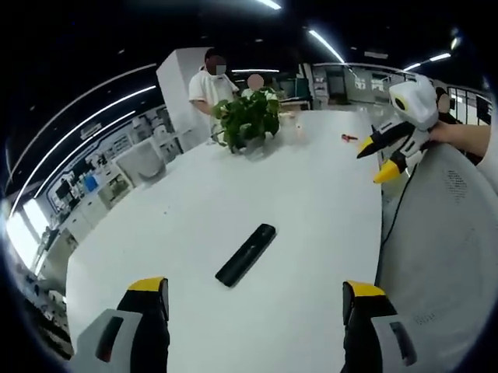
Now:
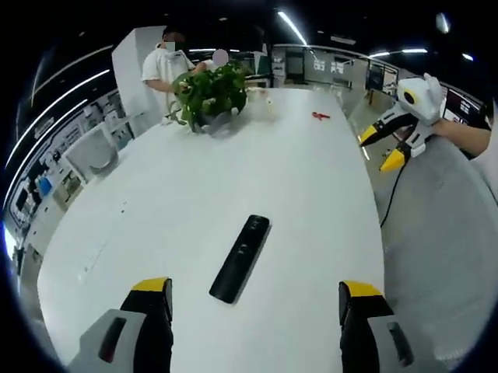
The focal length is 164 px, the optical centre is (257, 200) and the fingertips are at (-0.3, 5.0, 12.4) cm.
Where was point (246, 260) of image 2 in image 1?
[251, 256]
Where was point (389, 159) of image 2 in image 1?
[382, 170]
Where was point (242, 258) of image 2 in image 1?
[248, 255]
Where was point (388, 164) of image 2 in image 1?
[381, 175]
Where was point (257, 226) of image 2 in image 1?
[264, 232]
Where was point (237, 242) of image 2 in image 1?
[246, 243]
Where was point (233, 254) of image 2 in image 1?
[241, 251]
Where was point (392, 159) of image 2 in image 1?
[385, 170]
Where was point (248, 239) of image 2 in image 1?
[255, 242]
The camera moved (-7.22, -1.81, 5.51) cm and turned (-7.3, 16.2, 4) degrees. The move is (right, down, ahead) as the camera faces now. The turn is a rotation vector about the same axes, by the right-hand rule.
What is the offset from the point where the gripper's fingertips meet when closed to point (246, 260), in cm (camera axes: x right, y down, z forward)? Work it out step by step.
Same point in image 1: (251, 256)
Lens distortion: small
Corrected for the turn = (251, 256) rotated by (7.3, -16.2, -4) degrees = (207, 237)
Parallax in x = 207 − 246 = -39 px
Pixels from centre = 207 − 257 = -50 px
Depth = (focal length × move right − pixels from centre × move ahead) / parallax = (164 × (-7.22) − (-50) × 5.51) / (-39) = (-1184.08 − (-275.5)) / (-39) = -908.58 / (-39) = 23.3 cm
Right of the camera ≈ -1.6 cm
Down from the camera ≈ 8.8 cm
From the fingertips = (right, down, depth) − fingertips = (-1.6, 8.8, 23.3) − (-0.3, 5.0, 12.4) = (-1.3, 3.8, 10.9) cm
Between the fingers? no
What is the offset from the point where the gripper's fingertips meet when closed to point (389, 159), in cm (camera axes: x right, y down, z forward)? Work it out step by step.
Same point in image 1: (382, 170)
Lens distortion: too large to triangulate
Depth ≈ 19.0 cm
Right of the camera ≈ 20.6 cm
Down from the camera ≈ -6.5 cm
From the fingertips = (right, down, depth) − fingertips = (20.6, -6.5, 19.0) − (-0.3, 5.0, 12.4) = (20.9, -11.5, 6.6) cm
Between the fingers? no
